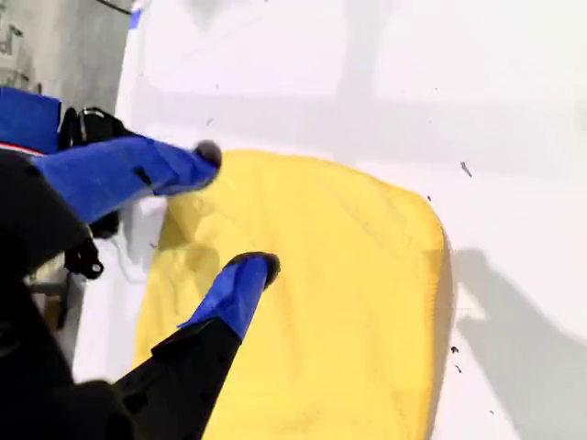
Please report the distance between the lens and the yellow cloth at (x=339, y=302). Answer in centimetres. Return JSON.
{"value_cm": 25}

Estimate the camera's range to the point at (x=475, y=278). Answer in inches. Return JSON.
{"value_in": 8}

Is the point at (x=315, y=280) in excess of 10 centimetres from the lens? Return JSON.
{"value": true}

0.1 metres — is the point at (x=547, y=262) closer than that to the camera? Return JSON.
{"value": false}

